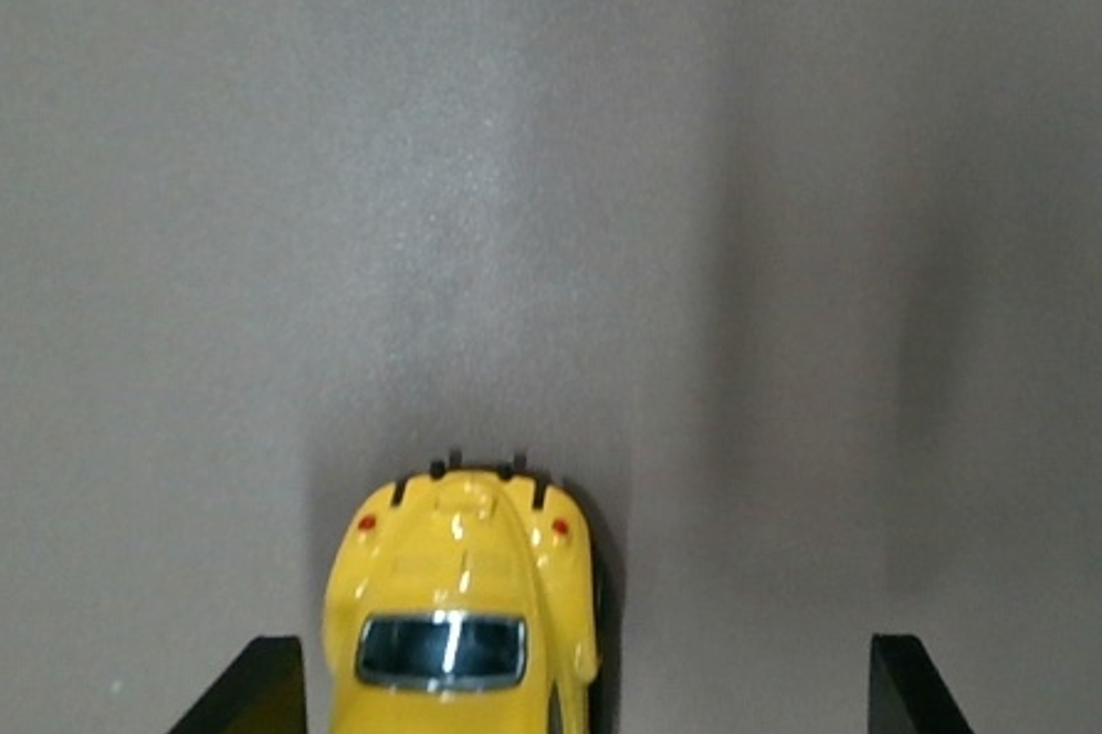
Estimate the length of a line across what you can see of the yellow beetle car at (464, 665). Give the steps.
Actual size ≈ 4.3 cm
Opposite edges: (330, 667), (599, 663)
Size in the image = √((599 - 330)² + (667 - 663)²) = 269 px
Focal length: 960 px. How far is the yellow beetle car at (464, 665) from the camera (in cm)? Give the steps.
Distance from the camera = focal length × actual size / size in the image = 960 × 4.3 / 269 = 15.3 cm
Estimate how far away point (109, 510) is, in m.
0.178
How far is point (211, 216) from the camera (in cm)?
17.1
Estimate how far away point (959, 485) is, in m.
0.173
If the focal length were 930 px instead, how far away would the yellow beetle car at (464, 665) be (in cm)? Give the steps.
Distance from the camera = focal length × actual size / size in the image = 930 × 4.3 / 269 = 14.9 cm
